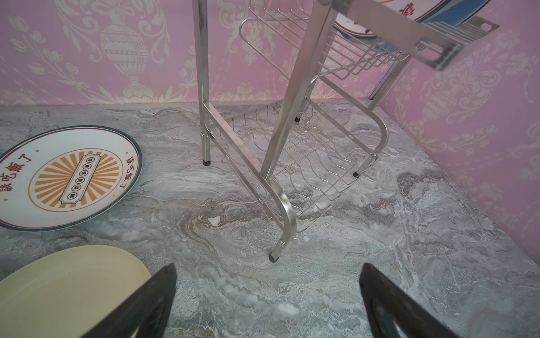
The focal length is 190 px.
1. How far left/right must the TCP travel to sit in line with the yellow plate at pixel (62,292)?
left 26.6 cm
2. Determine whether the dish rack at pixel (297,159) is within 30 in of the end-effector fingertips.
yes
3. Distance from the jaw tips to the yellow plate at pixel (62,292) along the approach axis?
about 8.7 cm
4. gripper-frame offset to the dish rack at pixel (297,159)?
right 7.6 cm / down 11.9 cm / forward 38.6 cm
